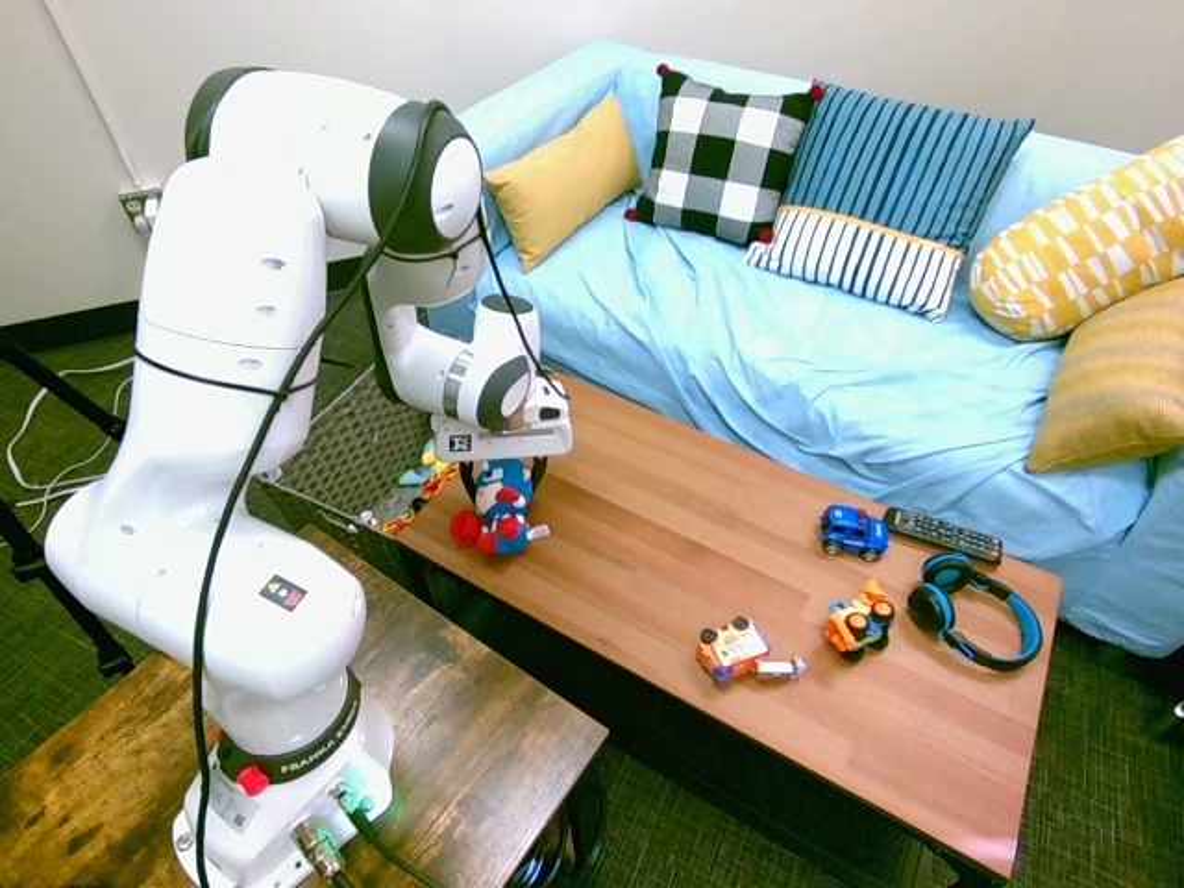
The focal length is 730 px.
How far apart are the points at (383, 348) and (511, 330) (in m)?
0.15
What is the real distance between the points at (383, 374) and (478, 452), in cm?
21.6
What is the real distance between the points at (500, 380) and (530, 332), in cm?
9.2
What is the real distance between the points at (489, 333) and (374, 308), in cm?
15.2
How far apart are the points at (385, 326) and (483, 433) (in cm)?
26.8
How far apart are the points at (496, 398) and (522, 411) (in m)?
0.13
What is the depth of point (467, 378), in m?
0.87
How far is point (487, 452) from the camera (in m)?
1.07
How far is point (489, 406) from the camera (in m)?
0.87
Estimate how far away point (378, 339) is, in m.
0.85
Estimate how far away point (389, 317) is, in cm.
80.3
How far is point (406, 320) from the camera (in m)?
0.84
